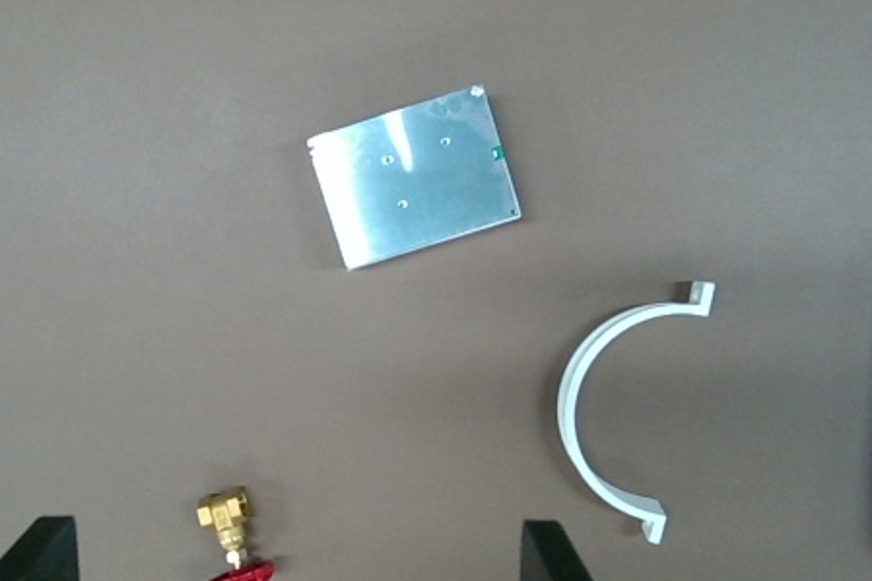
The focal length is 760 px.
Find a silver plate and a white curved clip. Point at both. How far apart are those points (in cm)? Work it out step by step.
Silver plate: pixel (414, 175), depth ≈ 53.4 cm
White curved clip: pixel (626, 502), depth ≈ 56.0 cm
Gap in the image plane ≈ 28.9 cm
Depth gap = 56.0 − 53.4 = 2.6 cm
Distance = √(gap in the image plane² + depth gap²) = √(28.9² + 2.6²) = 29.0 cm
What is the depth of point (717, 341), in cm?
56.9
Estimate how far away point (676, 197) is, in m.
0.563
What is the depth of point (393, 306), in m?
0.582
